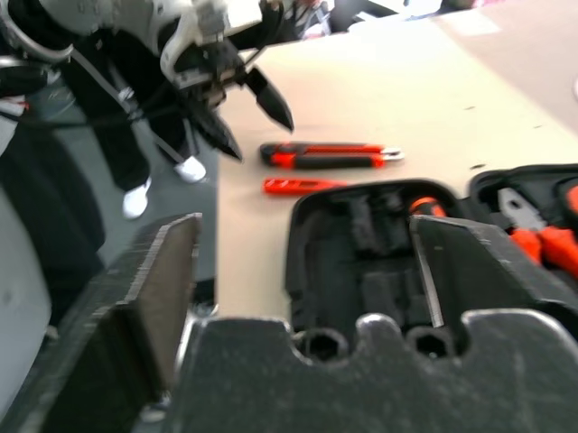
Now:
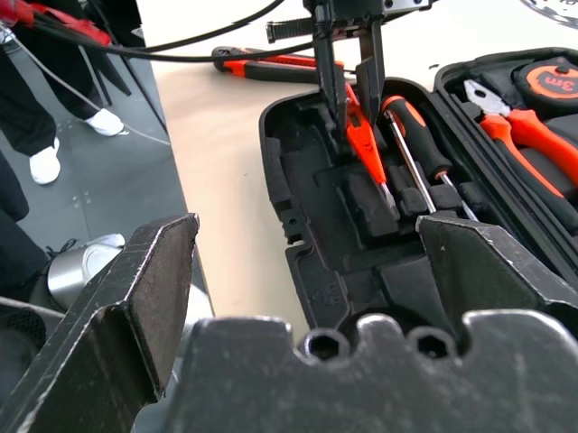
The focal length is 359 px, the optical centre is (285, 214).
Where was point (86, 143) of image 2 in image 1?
[171, 187]
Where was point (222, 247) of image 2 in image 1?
hidden
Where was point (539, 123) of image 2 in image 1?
[574, 243]
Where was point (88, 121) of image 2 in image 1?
[177, 167]
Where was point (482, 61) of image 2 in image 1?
[522, 171]
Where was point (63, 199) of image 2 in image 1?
hidden
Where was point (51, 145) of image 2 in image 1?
[144, 185]
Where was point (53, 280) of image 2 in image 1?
hidden
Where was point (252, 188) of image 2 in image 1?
[278, 269]
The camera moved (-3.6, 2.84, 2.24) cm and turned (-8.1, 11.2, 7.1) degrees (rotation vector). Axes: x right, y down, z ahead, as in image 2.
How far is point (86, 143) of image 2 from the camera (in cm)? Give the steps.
In image 1: (171, 187)
Lens distortion: small
Without the rotation = (171, 187) rotated by (8.1, -11.2, -7.1) degrees = (78, 151)
Disparity in x = 78 - 86 = -8 px, too small to triangulate
Depth by eye ≈ 143.3 cm
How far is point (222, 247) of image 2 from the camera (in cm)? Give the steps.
In image 1: hidden, so can't triangulate
Depth by eye ≈ 24.6 cm
